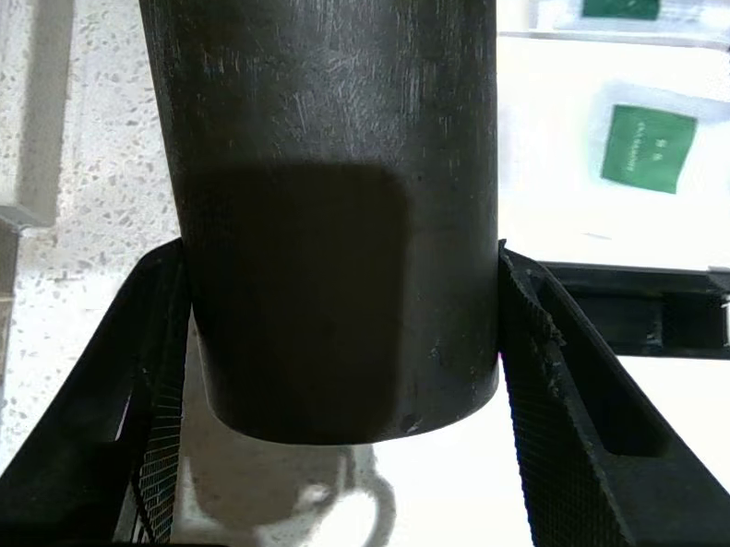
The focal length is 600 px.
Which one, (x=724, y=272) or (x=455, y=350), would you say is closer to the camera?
(x=455, y=350)

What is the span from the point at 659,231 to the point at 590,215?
0.085 ft

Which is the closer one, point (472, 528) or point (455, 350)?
point (455, 350)

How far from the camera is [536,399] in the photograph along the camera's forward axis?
0.352ft

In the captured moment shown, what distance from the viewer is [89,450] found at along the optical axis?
79mm

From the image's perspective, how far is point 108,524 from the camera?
2.80 inches

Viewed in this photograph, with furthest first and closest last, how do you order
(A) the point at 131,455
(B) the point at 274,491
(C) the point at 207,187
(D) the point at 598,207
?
1. (B) the point at 274,491
2. (D) the point at 598,207
3. (C) the point at 207,187
4. (A) the point at 131,455

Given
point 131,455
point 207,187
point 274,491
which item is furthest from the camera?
point 274,491

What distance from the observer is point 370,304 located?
4.04 inches

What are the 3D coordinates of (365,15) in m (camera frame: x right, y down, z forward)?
(0.000, -0.039, 0.093)

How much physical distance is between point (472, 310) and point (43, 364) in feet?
0.795

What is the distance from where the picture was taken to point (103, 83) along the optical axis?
11.65 inches

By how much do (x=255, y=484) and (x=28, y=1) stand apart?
24.6 cm

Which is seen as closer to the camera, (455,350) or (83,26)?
(455,350)

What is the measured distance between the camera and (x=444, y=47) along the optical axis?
0.328 ft

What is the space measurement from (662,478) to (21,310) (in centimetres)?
28.1

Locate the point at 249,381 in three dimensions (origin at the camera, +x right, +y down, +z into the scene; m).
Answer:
(-0.022, 0.020, 0.109)

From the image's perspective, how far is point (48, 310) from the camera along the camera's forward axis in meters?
0.277

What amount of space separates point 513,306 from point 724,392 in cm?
39.8

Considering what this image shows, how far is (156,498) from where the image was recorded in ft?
0.299

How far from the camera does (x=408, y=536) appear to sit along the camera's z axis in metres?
0.275

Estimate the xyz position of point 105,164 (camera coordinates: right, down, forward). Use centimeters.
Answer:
(-13.1, -5.5, 28.9)

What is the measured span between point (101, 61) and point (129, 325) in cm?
25.0
